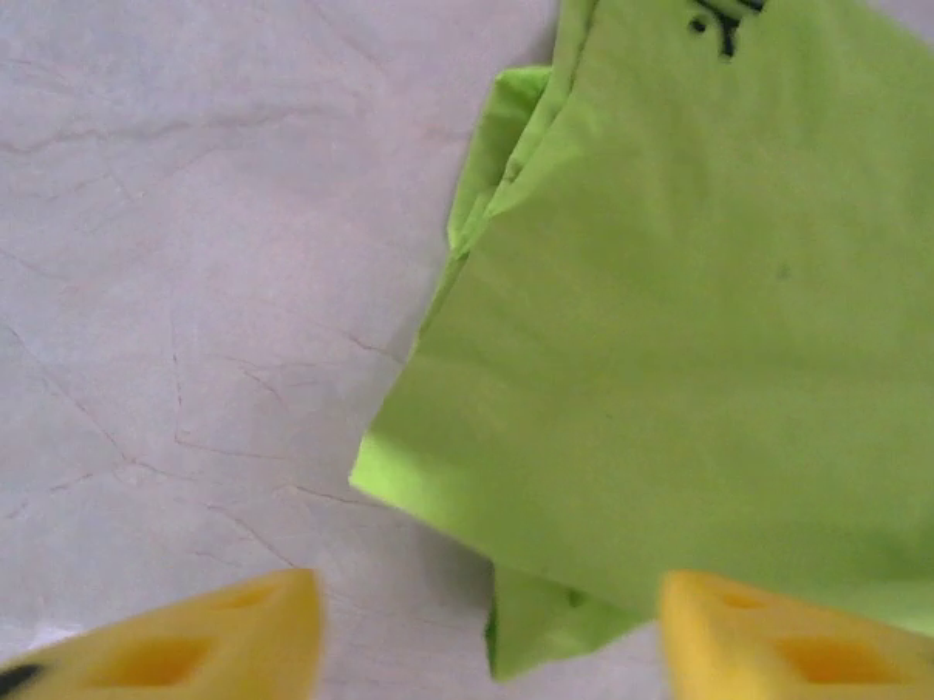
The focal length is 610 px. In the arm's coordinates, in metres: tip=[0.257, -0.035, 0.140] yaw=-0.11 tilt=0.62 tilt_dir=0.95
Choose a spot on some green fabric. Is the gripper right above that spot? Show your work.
Green fabric: pixel (702, 351)
Spot straight below the gripper: (369, 503)
Error right in the image ~ 0.126 m
Error up in the image ~ 0.055 m
Image right, in the arm's axes = (cos(yaw), sin(yaw)) = (cos(-0.11), sin(-0.11)) = (0.994, -0.110)
Image up, in the arm's axes = (-sin(yaw), cos(yaw)) = (0.110, 0.994)
Move = error right * image right + error up * image up = 0.126 * (0.994, -0.110) + 0.055 * (0.110, 0.994) = (0.131, 0.041) m
New position = tip + move = (0.257, -0.035) + (0.131, 0.041) = (0.388, 0.006) m
Distance to move = sqrt(0.131**2 + 0.041**2) = 0.137 m
Lined up (within 0.02 m)? 0.137 >= 0.02, so no
